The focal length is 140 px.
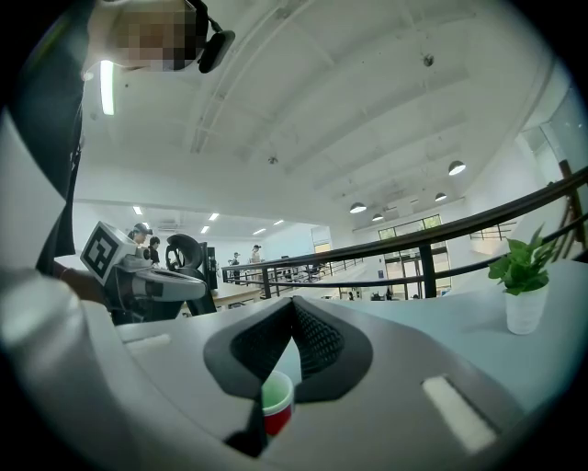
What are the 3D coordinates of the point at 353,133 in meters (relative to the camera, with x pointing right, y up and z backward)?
(1.474, 2.419, -2.953)

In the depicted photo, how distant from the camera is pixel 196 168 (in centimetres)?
248.3

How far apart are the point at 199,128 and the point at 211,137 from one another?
532mm

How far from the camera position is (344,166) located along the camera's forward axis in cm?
424.4

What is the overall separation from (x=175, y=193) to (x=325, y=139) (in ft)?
11.84

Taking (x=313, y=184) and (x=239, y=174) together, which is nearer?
(x=239, y=174)

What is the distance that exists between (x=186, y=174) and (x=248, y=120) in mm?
1681

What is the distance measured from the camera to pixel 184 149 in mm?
2240

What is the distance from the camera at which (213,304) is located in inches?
16.91

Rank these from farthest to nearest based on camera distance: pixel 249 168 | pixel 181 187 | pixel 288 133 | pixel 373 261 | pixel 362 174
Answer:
1. pixel 373 261
2. pixel 362 174
3. pixel 249 168
4. pixel 288 133
5. pixel 181 187

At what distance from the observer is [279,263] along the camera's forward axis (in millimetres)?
1275

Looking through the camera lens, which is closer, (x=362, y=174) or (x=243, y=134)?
(x=243, y=134)

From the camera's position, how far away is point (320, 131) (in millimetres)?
2863

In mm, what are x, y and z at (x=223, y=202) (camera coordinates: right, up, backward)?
(-1651, 621, -2989)

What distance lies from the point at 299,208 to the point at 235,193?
2299mm

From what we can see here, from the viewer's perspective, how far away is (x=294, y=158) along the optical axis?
370.3 cm

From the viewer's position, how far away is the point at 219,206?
2.90 metres

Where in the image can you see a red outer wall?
(275, 402)
